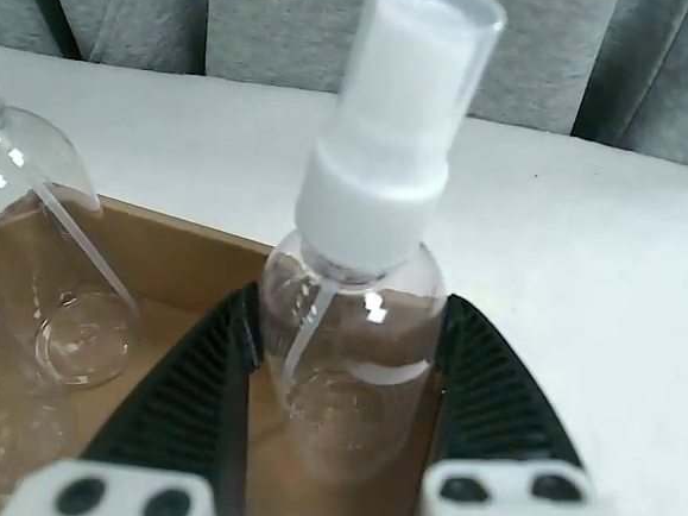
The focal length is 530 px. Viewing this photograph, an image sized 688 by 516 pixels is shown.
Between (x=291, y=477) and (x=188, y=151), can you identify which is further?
(x=188, y=151)

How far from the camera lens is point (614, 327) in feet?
0.750

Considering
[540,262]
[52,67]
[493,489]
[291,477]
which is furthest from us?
[52,67]

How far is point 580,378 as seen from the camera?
21.2 centimetres

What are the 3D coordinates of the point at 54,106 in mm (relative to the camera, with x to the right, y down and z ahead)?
(-167, -87, 310)

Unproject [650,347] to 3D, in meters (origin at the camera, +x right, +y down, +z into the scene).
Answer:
(0.128, 0.037, 0.223)

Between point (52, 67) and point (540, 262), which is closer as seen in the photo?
point (540, 262)

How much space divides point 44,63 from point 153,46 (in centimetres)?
7.0

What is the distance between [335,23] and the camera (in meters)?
0.296

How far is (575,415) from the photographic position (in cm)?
20.2

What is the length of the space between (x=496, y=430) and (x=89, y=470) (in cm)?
6.2

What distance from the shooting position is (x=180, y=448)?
0.280 ft

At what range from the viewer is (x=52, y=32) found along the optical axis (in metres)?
0.365

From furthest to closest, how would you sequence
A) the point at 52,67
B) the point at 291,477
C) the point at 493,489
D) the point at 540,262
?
the point at 52,67
the point at 540,262
the point at 291,477
the point at 493,489

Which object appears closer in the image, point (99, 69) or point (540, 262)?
point (540, 262)

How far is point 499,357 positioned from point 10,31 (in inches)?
15.65

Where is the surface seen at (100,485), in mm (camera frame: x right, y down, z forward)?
(-33, 31, 74)

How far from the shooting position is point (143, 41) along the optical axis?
1.119 ft

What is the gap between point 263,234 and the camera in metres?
0.256

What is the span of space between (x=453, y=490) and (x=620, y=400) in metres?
0.163

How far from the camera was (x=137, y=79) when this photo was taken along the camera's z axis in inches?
13.33

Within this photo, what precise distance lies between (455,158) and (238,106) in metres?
0.134
